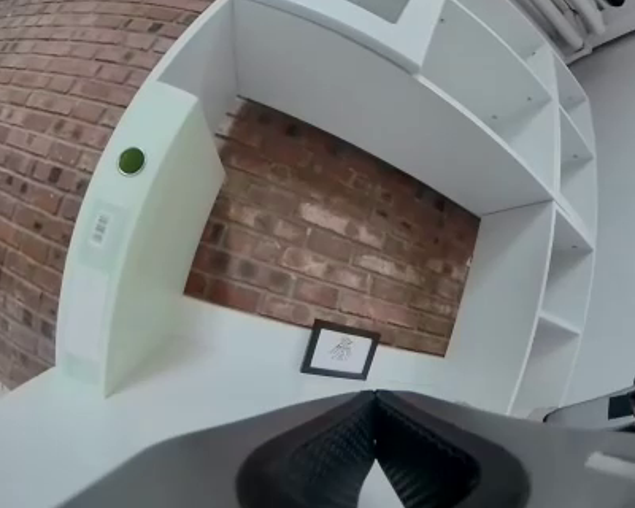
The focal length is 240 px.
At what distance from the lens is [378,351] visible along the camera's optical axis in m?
0.514

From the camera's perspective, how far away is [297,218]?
22.53 inches

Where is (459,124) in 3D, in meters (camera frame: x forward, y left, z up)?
(0.338, -0.231, 0.230)

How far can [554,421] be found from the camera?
108mm

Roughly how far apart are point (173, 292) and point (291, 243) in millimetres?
270

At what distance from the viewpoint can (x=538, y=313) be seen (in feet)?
1.089

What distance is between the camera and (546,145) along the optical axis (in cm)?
39.6

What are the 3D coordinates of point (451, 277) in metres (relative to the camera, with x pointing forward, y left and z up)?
(0.650, -0.407, -0.067)

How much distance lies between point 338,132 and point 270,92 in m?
0.166

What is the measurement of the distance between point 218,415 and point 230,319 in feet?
0.735

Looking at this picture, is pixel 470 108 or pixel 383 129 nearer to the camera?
pixel 383 129

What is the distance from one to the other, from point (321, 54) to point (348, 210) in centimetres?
34.8

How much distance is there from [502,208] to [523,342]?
0.354 m

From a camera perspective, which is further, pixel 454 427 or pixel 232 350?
pixel 232 350

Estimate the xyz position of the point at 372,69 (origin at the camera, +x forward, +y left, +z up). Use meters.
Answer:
(0.315, -0.070, 0.286)

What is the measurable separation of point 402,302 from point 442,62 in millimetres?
677

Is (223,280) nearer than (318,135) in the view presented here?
Yes

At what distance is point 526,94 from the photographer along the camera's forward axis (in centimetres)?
43.3

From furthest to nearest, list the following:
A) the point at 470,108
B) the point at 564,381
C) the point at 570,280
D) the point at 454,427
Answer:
the point at 470,108
the point at 570,280
the point at 564,381
the point at 454,427

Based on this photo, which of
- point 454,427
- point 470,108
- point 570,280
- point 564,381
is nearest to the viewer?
point 454,427

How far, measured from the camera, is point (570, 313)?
0.417 metres

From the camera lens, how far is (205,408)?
0.836 ft

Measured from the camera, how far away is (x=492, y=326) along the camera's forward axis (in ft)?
1.402
